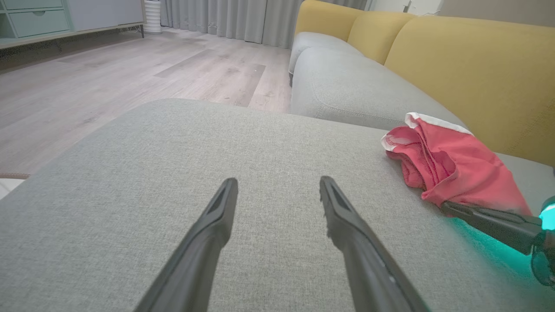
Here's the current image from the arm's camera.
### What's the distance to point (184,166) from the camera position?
The camera is separated from point (184,166) by 25.7 centimetres.

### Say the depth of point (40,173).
Point (40,173) is at a depth of 23.2 centimetres.

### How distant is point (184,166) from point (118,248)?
The vector from point (118,248) to point (184,166) has a length of 11.1 centimetres.

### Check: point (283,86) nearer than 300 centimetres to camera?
Yes

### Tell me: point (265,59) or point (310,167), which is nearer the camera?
Of point (265,59) and point (310,167), nearest the camera position is point (310,167).

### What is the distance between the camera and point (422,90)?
Point (422,90) sits 95.1 centimetres from the camera.

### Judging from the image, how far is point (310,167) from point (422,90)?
The segment joining point (310,167) and point (422,90) has a length of 97.4 centimetres.

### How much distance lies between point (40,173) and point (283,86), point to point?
In the real scene, point (40,173) and point (283,86) are separated by 174.3 centimetres, point to point.

